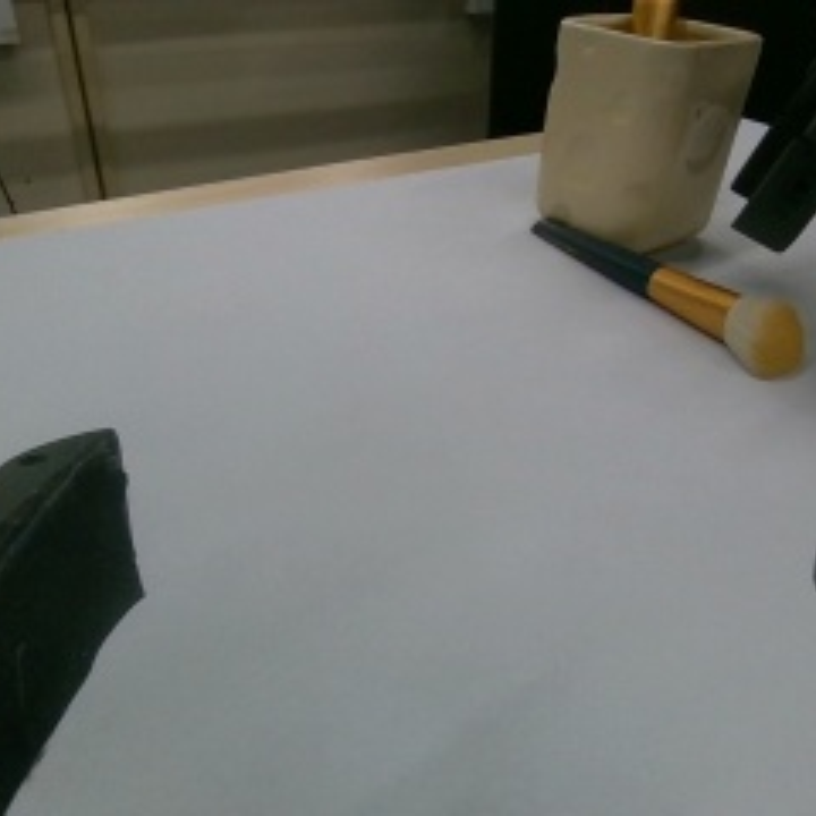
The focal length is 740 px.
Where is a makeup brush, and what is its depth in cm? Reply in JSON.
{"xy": [753, 324], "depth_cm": 30.4}
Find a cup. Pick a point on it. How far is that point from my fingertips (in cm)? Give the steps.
Where the fingertips would meet: at (469, 451), depth ≈ 11.2 cm
Cup: at (647, 93), depth ≈ 34.6 cm
Ahead = object depth − fingertip depth = 34.6 − 11.2 = 23.4 cm
Right of the fingertips ≈ 10.7 cm
Down from the fingertips ≈ -15.5 cm
Distance = √(ahead² + right² + down²) = √(23.4² + 10.7² + (-15.5)²) = 30.0 cm
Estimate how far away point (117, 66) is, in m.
1.340
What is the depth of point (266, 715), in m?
0.173
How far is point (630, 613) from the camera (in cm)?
20.4
